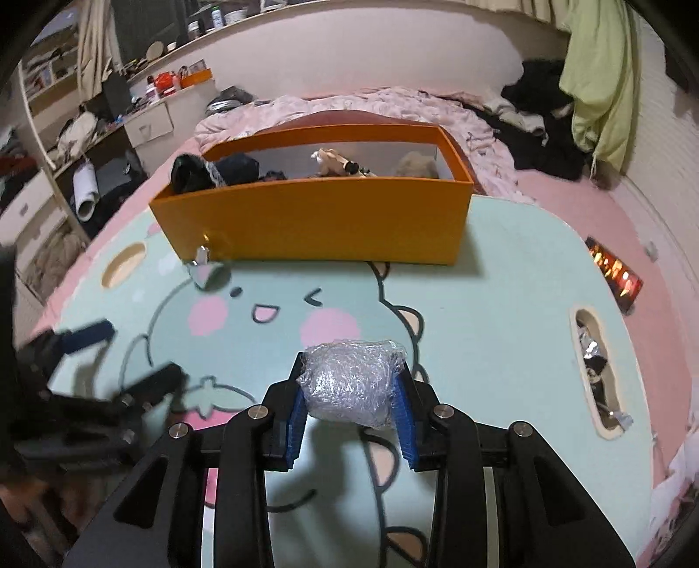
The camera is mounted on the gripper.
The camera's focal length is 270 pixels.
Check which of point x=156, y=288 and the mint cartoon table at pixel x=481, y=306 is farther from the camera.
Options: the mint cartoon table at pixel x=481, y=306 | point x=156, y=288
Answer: point x=156, y=288
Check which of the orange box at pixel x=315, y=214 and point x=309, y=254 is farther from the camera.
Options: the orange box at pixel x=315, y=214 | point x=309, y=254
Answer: point x=309, y=254
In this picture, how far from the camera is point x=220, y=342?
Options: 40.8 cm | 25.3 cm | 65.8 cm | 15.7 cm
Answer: 15.7 cm
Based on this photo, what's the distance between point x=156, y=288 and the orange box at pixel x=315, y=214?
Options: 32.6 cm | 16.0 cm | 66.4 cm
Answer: 16.0 cm
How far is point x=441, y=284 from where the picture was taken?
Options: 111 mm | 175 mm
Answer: 175 mm
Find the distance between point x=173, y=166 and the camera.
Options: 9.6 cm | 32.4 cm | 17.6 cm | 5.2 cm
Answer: 17.6 cm
